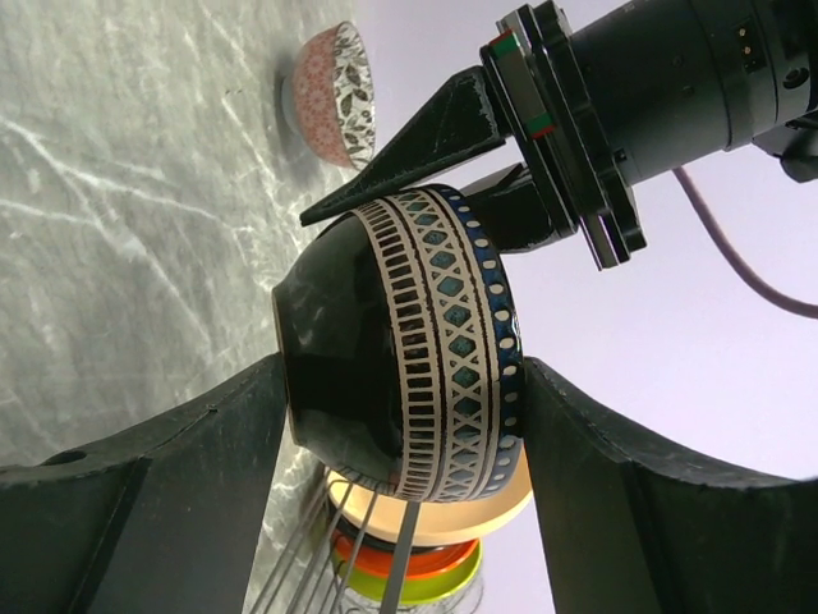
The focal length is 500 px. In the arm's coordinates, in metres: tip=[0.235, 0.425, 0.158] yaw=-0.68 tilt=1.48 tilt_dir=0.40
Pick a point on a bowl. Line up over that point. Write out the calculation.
Bowl: pixel (396, 320)
Where the gripper would land: left of the picture
Offset right in the picture ≈ -0.027 m (measured in the arm's xy plane; from this camera angle, the point appears right of the landing spot)
Offset up in the picture ≈ 0.009 m
Picture right, in the arm's axes = (cos(yaw), sin(yaw)) = (cos(-0.68), sin(-0.68)) = (0.778, -0.629)
Picture up, in the arm's axes = (-sin(yaw), cos(yaw)) = (0.629, 0.778)
Move = offset right × picture right + offset up × picture up = -0.027 × (0.778, -0.629) + 0.009 × (0.629, 0.778) = (-0.015, 0.024) m
New position = tip + move = (0.235, 0.425) + (-0.015, 0.024) = (0.220, 0.449) m
Distance to move = √((-0.015)² + 0.024²) = 0.028 m
Lined up before the move (within 0.02 m)? 0.028 ≥ 0.02, so no
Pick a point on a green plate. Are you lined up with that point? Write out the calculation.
Green plate: pixel (418, 591)
Where the gripper would land: left of the picture
Offset right in the picture ≈ 0.319 m
Offset up in the picture ≈ -0.172 m
Picture right, in the arm's axes = (cos(yaw), sin(yaw)) = (cos(-0.68), sin(-0.68)) = (0.778, -0.629)
Picture up, in the arm's axes = (-sin(yaw), cos(yaw)) = (0.629, 0.778)
Move = offset right × picture right + offset up × picture up = 0.319 × (0.778, -0.629) + (-0.172) × (0.629, 0.778) = (0.140, -0.334) m
New position = tip + move = (0.235, 0.425) + (0.140, -0.334) = (0.375, 0.091) m
Distance to move = √(0.140² + (-0.334)²) = 0.362 m
Lined up (within 0.02 m)? 0.362 ≥ 0.02, so no
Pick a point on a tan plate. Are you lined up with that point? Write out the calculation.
Tan plate: pixel (444, 523)
Where the gripper would land: left of the picture
Offset right in the picture ≈ 0.266 m
Offset up in the picture ≈ -0.103 m
Picture right, in the arm's axes = (cos(yaw), sin(yaw)) = (cos(-0.68), sin(-0.68)) = (0.778, -0.629)
Picture up, in the arm's axes = (-sin(yaw), cos(yaw)) = (0.629, 0.778)
Move = offset right × picture right + offset up × picture up = 0.266 × (0.778, -0.629) + (-0.103) × (0.629, 0.778) = (0.142, -0.247) m
New position = tip + move = (0.235, 0.425) + (0.142, -0.247) = (0.377, 0.178) m
Distance to move = √(0.142² + (-0.247)²) = 0.285 m
Lined up (within 0.02 m)? 0.285 ≥ 0.02, so no
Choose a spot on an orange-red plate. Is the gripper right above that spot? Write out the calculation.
Orange-red plate: pixel (373, 562)
Where the gripper would land: left of the picture
Offset right in the picture ≈ 0.301 m
Offset up in the picture ≈ -0.145 m
Picture right, in the arm's axes = (cos(yaw), sin(yaw)) = (cos(-0.68), sin(-0.68)) = (0.778, -0.629)
Picture up, in the arm's axes = (-sin(yaw), cos(yaw)) = (0.629, 0.778)
Move = offset right × picture right + offset up × picture up = 0.301 × (0.778, -0.629) + (-0.145) × (0.629, 0.778) = (0.143, -0.302) m
New position = tip + move = (0.235, 0.425) + (0.143, -0.302) = (0.378, 0.123) m
Distance to move = √(0.143² + (-0.302)²) = 0.334 m
Lined up (within 0.02 m)? 0.334 ≥ 0.02, so no
